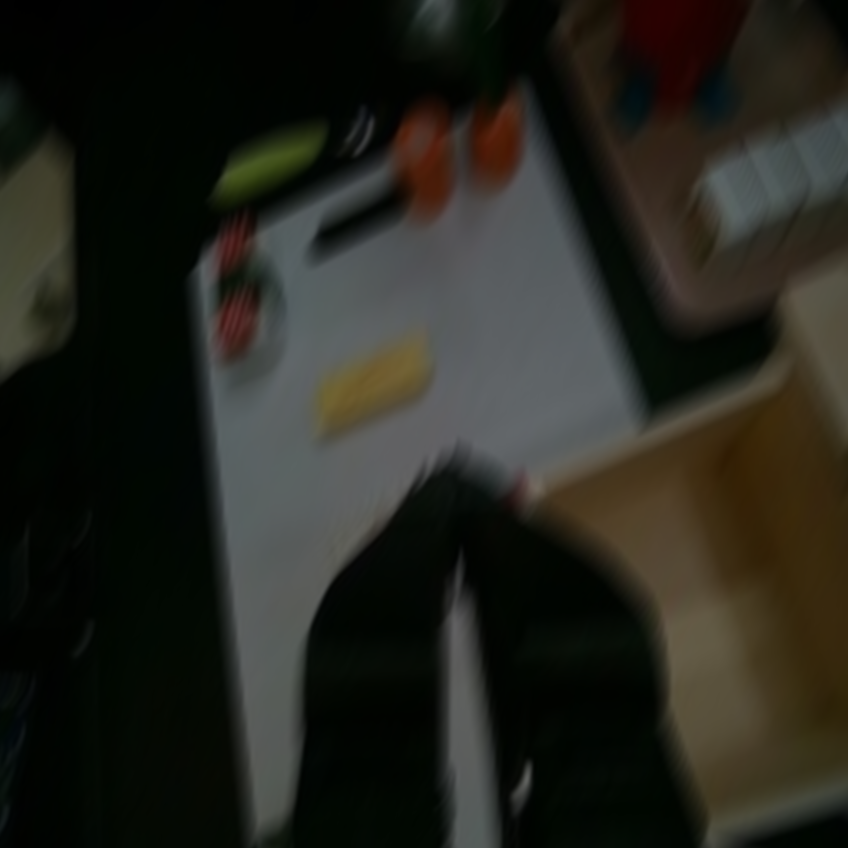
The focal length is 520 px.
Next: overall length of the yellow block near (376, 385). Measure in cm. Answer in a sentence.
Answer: A ruler laid along the yellow block near (376, 385) would read about 7.7cm.
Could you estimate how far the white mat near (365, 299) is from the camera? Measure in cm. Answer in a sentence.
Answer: The white mat near (365, 299) lies at roughly 37.0cm from the camera.
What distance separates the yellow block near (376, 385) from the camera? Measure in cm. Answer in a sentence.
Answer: The yellow block near (376, 385) is at a depth of 33.5cm.
